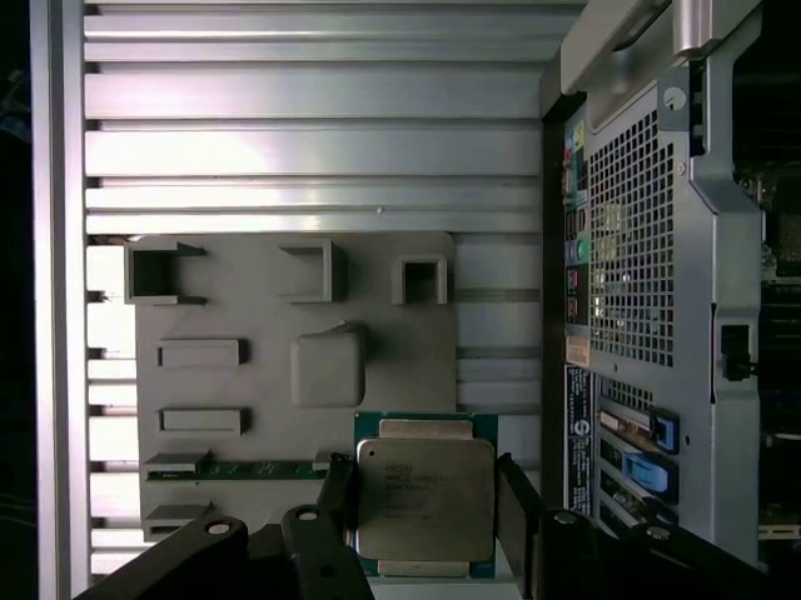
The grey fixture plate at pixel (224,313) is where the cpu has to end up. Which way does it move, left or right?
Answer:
left
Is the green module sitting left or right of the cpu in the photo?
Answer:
left
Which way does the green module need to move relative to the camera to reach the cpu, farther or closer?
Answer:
closer
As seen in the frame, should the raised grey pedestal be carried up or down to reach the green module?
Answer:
down
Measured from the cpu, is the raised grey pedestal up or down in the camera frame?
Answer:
up
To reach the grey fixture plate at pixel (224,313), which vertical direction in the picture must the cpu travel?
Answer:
up
